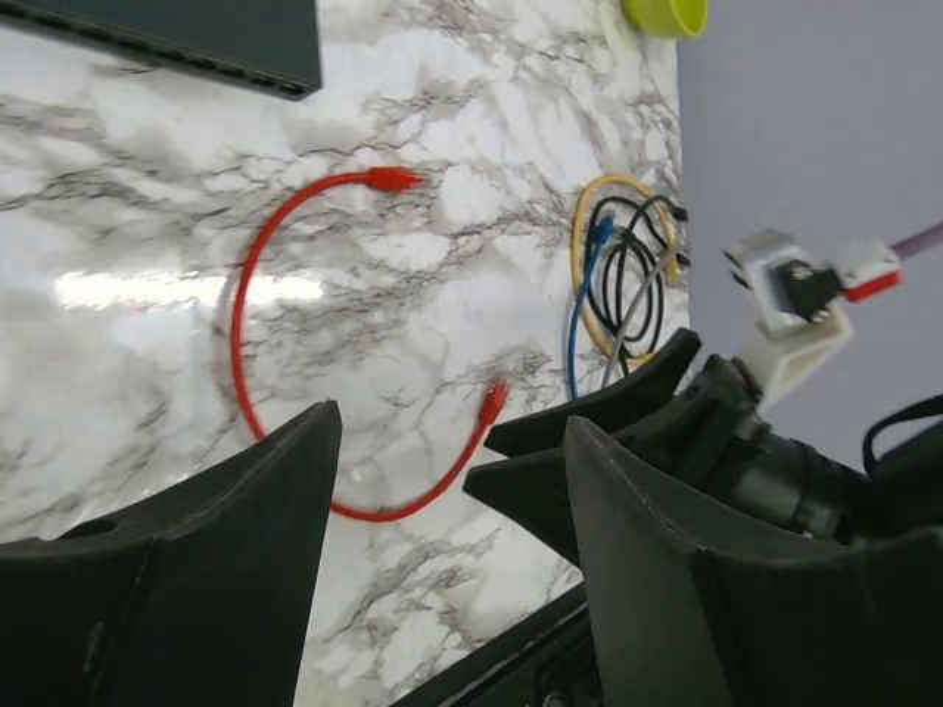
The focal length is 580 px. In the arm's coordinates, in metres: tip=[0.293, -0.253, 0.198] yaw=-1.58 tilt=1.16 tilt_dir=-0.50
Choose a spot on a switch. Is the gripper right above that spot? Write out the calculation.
Switch: pixel (221, 44)
Where the gripper would land: (180, 418)
Error right in the picture ≈ 0.000 m
Error up in the picture ≈ 0.172 m
Picture right, in the arm's axes = (cos(yaw), sin(yaw)) = (cos(-1.58), sin(-1.58)) = (-0.009, -1.000)
Picture up, in the arm's axes = (-sin(yaw), cos(yaw)) = (1.000, -0.009)
Move = error right × picture right + error up × picture up = 0.000 × (-0.009, -1.000) + 0.172 × (1.000, -0.009) = (0.172, -0.002) m
New position = tip + move = (0.293, -0.253) + (0.172, -0.002) = (0.465, -0.255) m
Distance to move = √(0.172² + (-0.002)²) = 0.172 m
Lined up (within 0.02 m)? 0.172 ≥ 0.02, so no
